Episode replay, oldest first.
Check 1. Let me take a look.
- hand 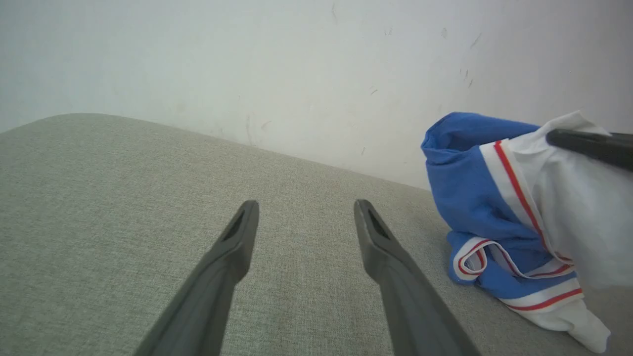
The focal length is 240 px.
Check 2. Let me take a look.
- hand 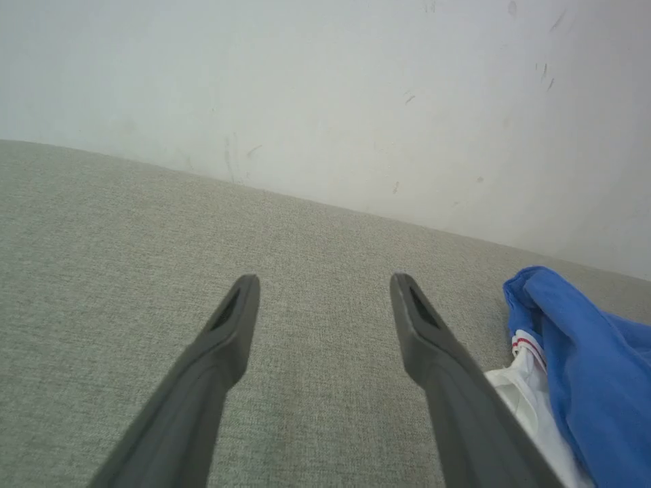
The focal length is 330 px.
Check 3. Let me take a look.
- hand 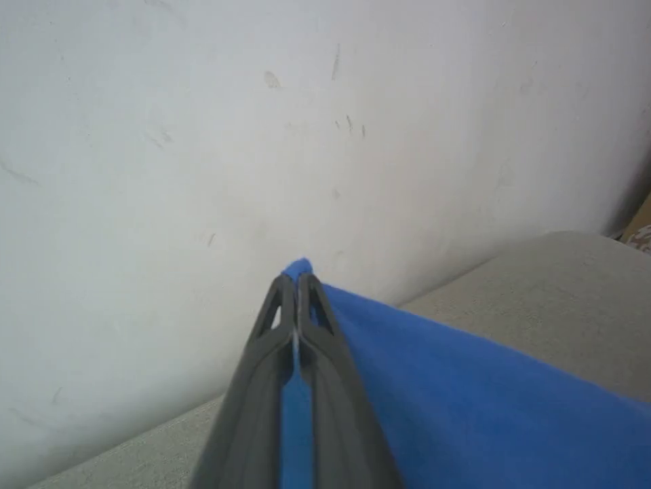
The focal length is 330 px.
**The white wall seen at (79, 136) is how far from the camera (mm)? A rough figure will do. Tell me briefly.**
Approximately 228 mm.

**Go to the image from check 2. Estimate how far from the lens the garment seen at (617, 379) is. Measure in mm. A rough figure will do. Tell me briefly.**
Approximately 169 mm.

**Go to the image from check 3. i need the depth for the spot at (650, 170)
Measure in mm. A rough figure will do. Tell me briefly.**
Roughly 869 mm.

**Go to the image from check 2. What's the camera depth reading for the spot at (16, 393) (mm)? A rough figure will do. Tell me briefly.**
Around 146 mm.

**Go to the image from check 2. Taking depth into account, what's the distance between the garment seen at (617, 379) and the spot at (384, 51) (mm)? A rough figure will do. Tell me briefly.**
Roughly 427 mm.

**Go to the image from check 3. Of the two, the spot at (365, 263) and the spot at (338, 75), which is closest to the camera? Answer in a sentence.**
The spot at (338, 75) is closer to the camera.

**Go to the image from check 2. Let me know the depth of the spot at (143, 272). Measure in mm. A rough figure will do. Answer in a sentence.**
The camera is 223 mm from the spot at (143, 272).

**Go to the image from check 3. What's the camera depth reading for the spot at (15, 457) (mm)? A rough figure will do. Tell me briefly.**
Maybe 332 mm.

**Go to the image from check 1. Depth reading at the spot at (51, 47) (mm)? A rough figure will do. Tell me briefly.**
Estimated at 446 mm.

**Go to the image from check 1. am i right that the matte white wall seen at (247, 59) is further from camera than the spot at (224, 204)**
yep

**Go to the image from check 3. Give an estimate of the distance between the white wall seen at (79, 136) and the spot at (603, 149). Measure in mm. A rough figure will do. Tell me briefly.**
Somewhere around 844 mm.

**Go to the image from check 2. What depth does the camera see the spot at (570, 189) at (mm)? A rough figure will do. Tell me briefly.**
531 mm or so.

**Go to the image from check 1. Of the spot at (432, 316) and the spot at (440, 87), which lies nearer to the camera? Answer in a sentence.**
The nearer one is the spot at (432, 316).

